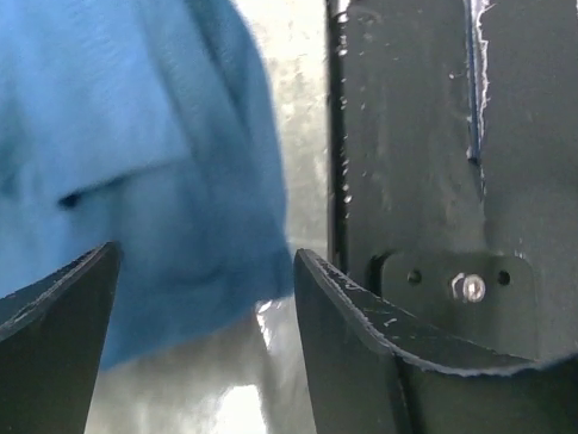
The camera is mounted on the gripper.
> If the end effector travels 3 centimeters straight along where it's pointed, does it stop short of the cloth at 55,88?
Yes
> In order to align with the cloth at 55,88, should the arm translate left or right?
Left.
